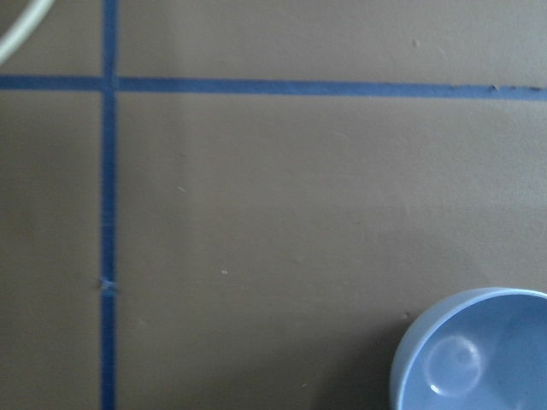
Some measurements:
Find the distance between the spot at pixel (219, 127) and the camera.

264 millimetres

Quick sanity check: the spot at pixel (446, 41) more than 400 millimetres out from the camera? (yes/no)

no

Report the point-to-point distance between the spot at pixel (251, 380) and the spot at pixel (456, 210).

187 millimetres

